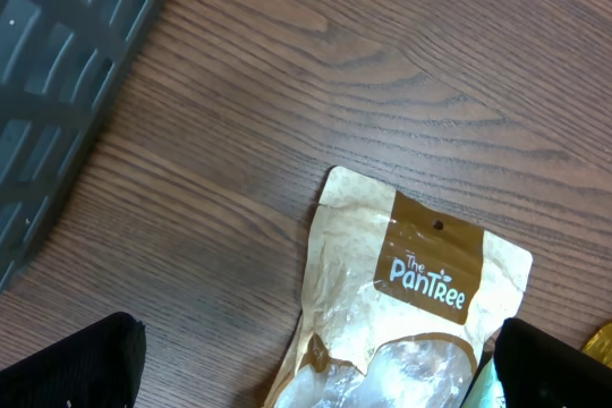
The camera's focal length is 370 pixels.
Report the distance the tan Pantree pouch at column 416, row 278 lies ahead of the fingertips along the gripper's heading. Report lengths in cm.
About 10 centimetres
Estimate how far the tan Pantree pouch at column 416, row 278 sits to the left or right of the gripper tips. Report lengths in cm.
Right by 6 centimetres
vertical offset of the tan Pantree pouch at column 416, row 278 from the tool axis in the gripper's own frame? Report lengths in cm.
Down by 6 centimetres
